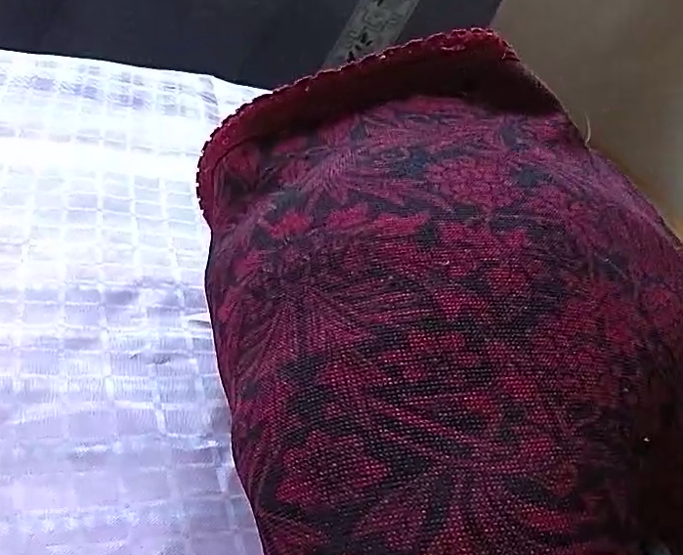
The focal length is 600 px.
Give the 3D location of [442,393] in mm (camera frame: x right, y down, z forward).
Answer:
(16, 19, 96)

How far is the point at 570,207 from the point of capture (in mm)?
118

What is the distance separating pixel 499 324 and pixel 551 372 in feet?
0.04

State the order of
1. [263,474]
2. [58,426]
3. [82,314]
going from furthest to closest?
[82,314], [58,426], [263,474]

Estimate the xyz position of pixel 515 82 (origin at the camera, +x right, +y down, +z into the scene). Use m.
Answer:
(0.042, -0.052, 0.146)

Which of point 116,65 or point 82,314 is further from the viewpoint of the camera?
point 116,65

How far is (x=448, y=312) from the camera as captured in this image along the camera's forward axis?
4.06 inches

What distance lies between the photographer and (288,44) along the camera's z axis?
3.621 ft

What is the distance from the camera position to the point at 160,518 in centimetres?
14.7

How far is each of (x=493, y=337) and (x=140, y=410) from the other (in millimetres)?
118

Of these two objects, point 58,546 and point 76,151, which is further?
point 76,151

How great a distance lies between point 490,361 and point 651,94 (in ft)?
6.34

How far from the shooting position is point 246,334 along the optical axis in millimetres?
121

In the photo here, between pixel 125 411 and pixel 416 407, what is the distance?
11.0cm

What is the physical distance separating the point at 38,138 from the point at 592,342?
0.881ft

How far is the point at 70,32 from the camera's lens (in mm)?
859

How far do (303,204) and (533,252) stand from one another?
4.8 cm

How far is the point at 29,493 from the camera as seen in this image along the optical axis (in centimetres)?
13.5

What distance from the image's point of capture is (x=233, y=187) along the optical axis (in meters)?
0.15

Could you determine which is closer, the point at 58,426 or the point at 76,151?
the point at 58,426

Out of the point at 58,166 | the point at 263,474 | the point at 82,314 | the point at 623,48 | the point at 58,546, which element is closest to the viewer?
the point at 263,474

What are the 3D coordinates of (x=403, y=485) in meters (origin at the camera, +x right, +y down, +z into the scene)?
(0.009, 0.032, 0.089)

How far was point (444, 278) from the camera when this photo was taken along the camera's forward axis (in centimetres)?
10.7
